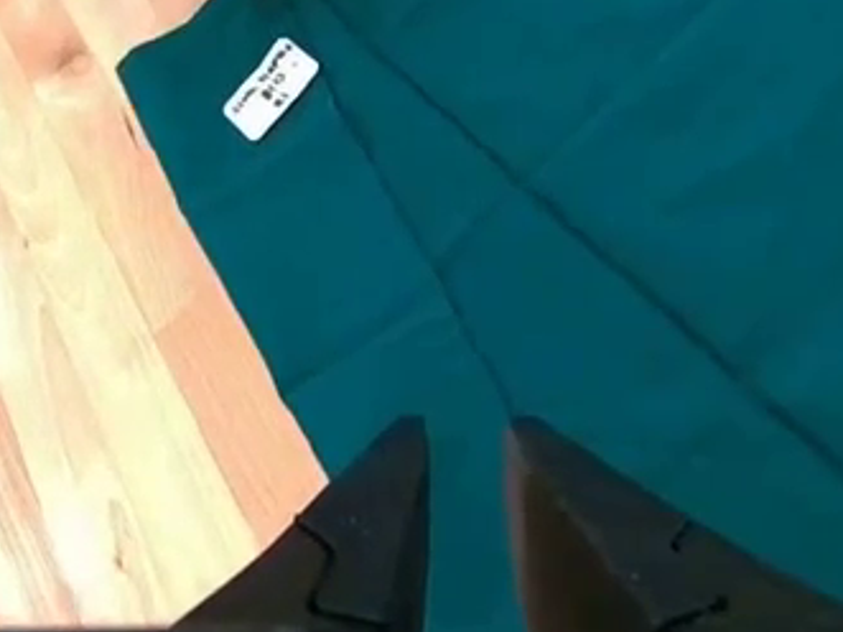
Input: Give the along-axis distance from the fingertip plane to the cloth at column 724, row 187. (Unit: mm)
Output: Approximately 205 mm
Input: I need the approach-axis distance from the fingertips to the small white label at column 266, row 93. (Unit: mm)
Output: Approximately 338 mm
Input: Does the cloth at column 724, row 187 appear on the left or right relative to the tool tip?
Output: Right
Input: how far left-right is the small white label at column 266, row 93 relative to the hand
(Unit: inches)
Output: Left by 3.0 in
